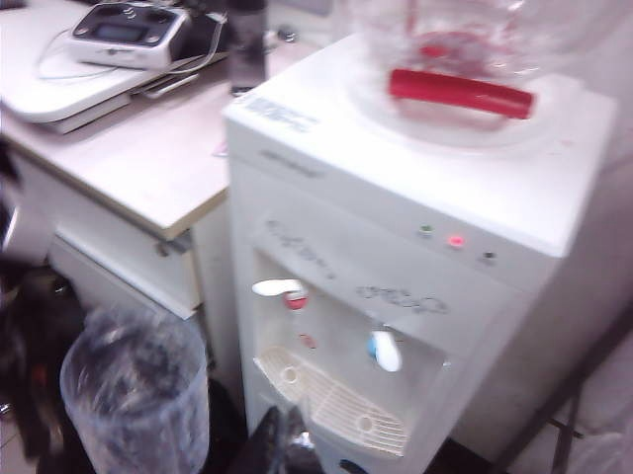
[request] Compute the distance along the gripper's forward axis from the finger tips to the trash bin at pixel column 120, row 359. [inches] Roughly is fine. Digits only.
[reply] 5
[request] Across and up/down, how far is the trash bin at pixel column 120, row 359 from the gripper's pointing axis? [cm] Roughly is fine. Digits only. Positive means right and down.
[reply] (-11, 12)
